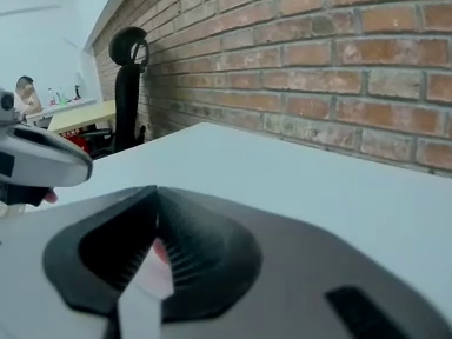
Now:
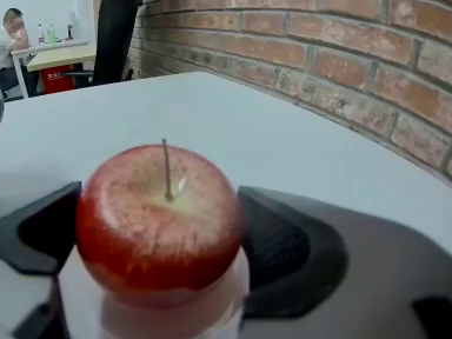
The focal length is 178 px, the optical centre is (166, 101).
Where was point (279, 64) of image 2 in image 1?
[262, 110]
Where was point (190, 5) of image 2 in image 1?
[184, 68]
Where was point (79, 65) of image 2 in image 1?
[93, 125]
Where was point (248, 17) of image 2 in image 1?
[232, 76]
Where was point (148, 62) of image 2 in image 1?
[157, 117]
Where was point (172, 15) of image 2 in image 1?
[171, 77]
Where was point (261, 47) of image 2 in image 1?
[247, 99]
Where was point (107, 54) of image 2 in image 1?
[125, 117]
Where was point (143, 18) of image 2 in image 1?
[145, 78]
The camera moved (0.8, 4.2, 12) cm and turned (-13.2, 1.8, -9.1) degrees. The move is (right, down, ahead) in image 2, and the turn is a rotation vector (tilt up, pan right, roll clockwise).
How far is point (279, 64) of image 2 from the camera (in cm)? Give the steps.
Match in image 1: (262, 110)
Lens distortion: too large to triangulate
Estimated depth: about 34.9 cm
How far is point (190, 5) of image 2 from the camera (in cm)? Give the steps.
Match in image 1: (184, 68)
Lens distortion: too large to triangulate
Estimated depth: about 55.8 cm
